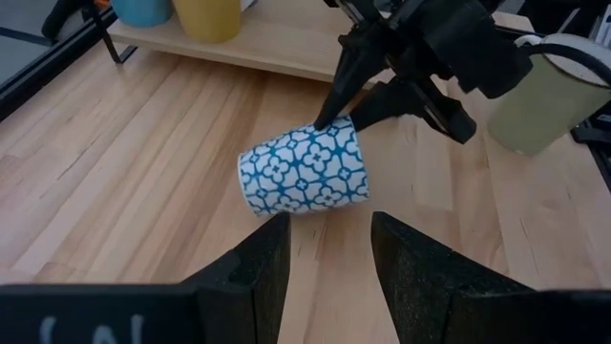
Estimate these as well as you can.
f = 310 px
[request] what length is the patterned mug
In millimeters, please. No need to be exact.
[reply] 106
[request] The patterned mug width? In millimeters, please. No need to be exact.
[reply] 72
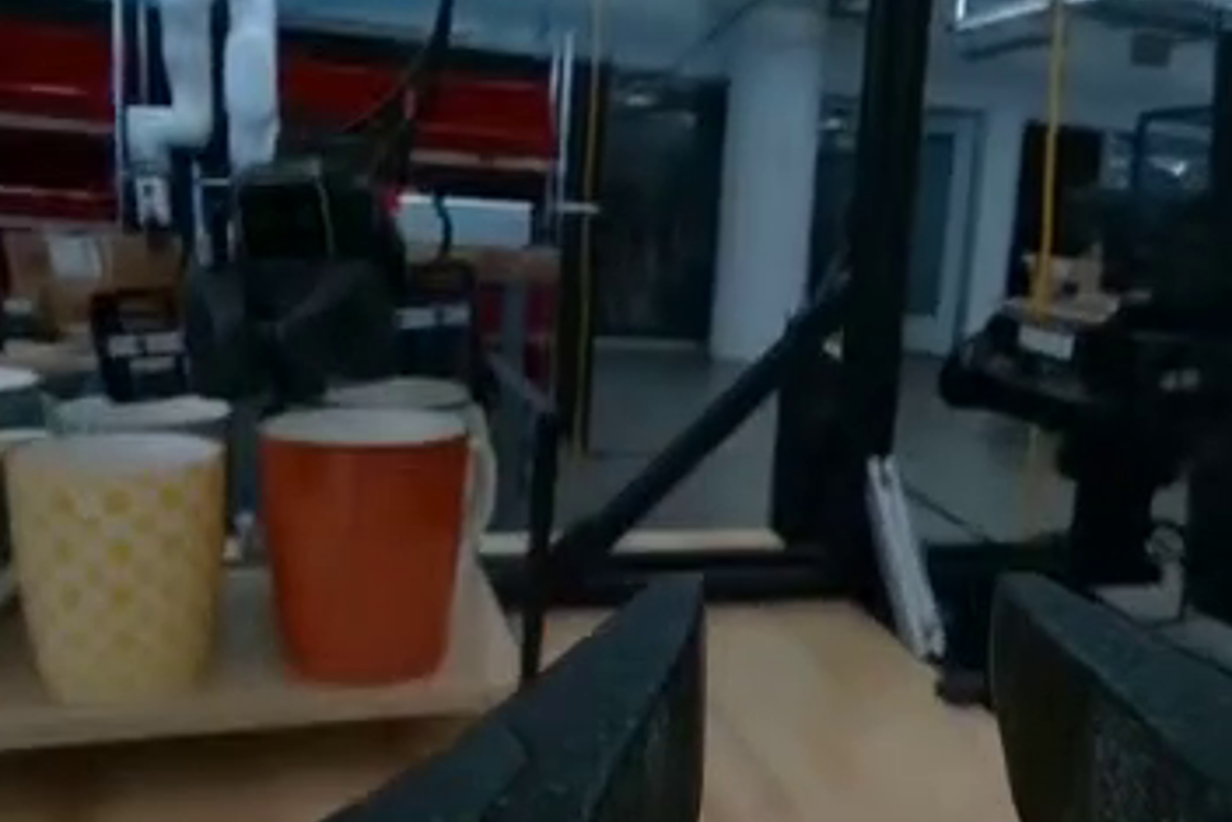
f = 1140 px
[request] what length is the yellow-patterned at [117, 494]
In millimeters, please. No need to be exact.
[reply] 124
